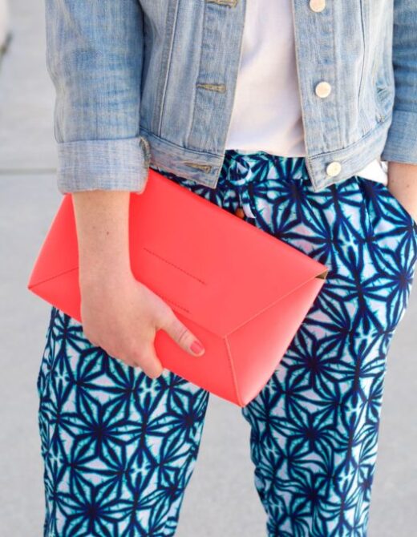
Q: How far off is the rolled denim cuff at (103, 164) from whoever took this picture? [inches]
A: Around 50.1 inches
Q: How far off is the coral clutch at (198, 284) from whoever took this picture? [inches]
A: Around 52.0 inches
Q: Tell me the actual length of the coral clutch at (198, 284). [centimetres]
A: Around 28.2 centimetres
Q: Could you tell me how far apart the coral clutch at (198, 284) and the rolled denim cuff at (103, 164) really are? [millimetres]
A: Around 164 millimetres
